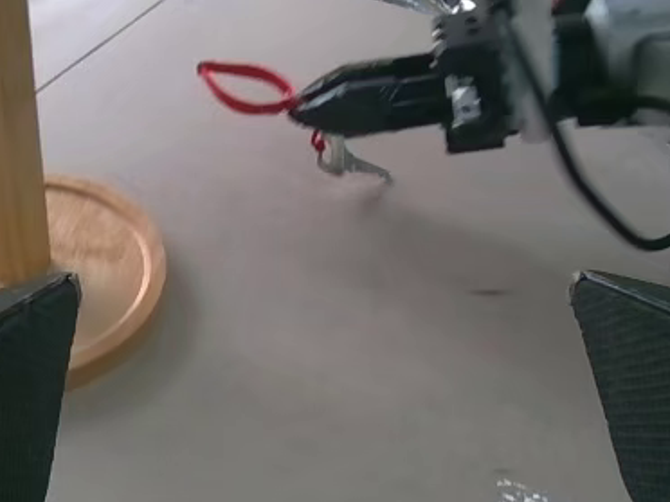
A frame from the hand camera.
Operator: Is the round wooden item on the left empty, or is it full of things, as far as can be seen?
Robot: Empty, as far as can be seen
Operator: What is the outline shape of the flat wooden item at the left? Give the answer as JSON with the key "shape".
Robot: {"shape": "round"}
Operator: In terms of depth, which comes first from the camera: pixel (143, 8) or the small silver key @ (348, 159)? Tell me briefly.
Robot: The small silver key @ (348, 159), by the look of it.
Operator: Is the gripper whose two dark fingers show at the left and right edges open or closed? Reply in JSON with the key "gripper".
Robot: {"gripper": "open"}
